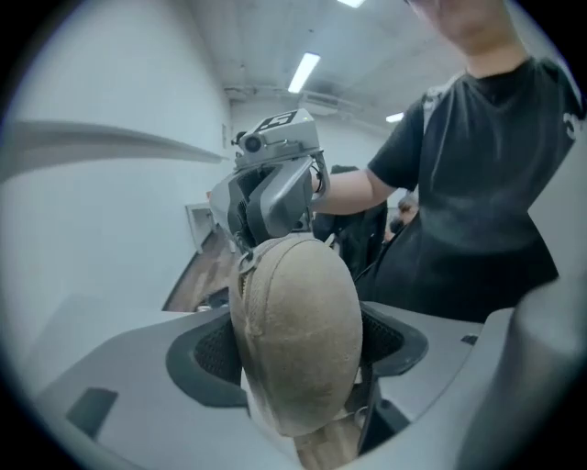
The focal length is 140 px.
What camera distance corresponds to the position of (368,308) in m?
0.07

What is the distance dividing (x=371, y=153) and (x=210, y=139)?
4596 mm

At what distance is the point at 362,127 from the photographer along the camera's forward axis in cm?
361.1

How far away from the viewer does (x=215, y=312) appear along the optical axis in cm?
6.9

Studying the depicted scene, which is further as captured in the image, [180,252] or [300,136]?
[180,252]

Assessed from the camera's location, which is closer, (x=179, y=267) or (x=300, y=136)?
(x=300, y=136)

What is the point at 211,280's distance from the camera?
55.94 inches

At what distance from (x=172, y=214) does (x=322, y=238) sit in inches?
63.59

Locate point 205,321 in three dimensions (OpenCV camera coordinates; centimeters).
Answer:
(-5.5, 5.2, 6.6)

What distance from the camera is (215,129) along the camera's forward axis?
2016 millimetres

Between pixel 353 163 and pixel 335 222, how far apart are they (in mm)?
4295

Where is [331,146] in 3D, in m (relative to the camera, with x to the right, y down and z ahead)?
(0.992, -2.690, 3.723)

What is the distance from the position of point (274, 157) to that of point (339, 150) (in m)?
4.66

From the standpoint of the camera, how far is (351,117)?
3.42 m

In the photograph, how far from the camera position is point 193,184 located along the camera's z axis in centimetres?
168.1

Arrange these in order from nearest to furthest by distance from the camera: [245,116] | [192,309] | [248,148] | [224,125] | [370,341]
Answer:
1. [370,341]
2. [248,148]
3. [192,309]
4. [224,125]
5. [245,116]

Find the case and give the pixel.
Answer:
(298, 339)

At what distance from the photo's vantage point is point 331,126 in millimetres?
3518
